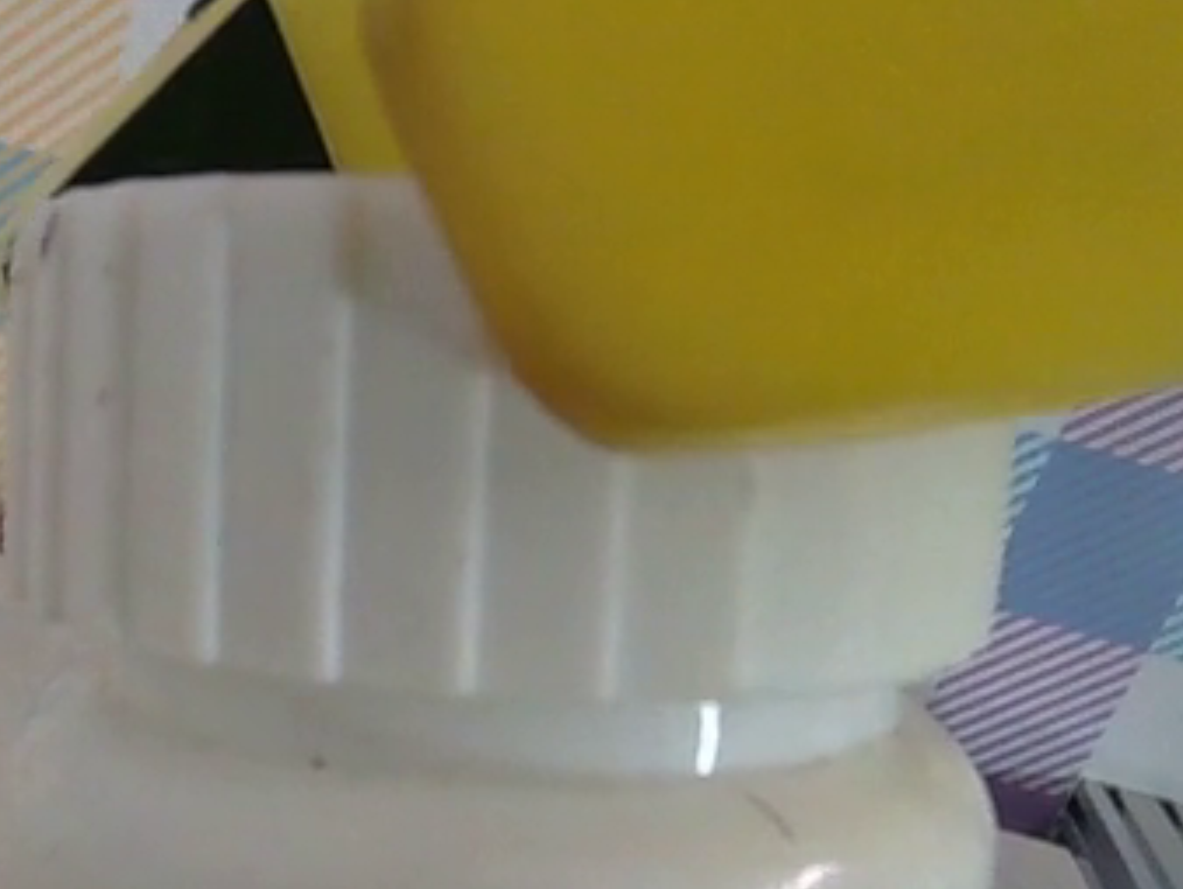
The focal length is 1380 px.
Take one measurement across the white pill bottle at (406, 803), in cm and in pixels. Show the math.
Physical size: about 4.2 cm
Edges: (10, 793), (993, 818)
Size in the image = sqrt((993 - 10)^2 + (818 - 793)^2) = 983 px
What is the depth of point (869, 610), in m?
0.05
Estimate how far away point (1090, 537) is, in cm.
63.3
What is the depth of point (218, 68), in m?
0.07
